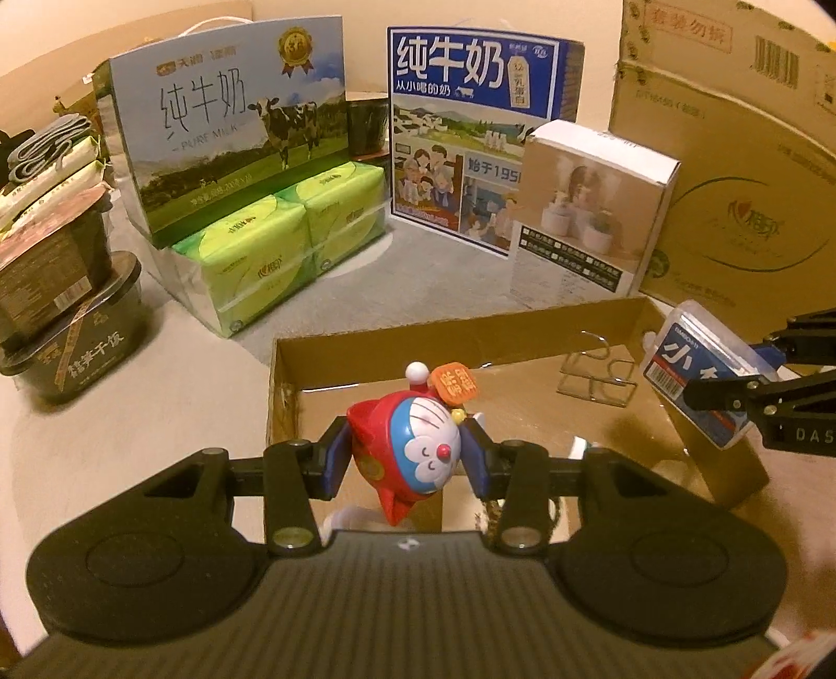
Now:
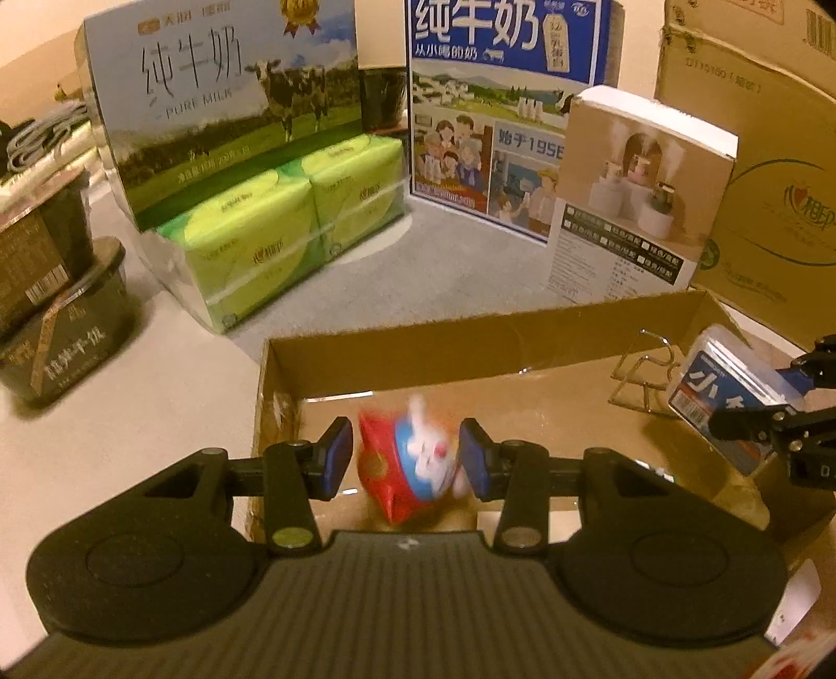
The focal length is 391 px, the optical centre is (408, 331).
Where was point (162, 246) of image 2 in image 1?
[178, 261]
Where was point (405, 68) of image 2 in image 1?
[387, 101]
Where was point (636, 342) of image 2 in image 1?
[579, 343]
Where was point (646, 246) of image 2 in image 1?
[590, 260]
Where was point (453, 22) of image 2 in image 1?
[430, 62]
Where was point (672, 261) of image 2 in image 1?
[613, 272]
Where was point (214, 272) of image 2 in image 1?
[225, 284]
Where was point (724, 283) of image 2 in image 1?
[674, 289]
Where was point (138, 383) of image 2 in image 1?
[155, 380]
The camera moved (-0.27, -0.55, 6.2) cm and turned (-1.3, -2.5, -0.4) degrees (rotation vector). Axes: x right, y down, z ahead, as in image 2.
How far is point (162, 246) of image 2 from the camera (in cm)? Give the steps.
In image 1: (178, 261)
Lens distortion: too large to triangulate
Depth ≈ 28.3 cm
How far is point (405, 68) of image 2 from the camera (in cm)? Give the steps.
In image 1: (387, 101)
Lens distortion: too large to triangulate
Depth ≈ 38.0 cm
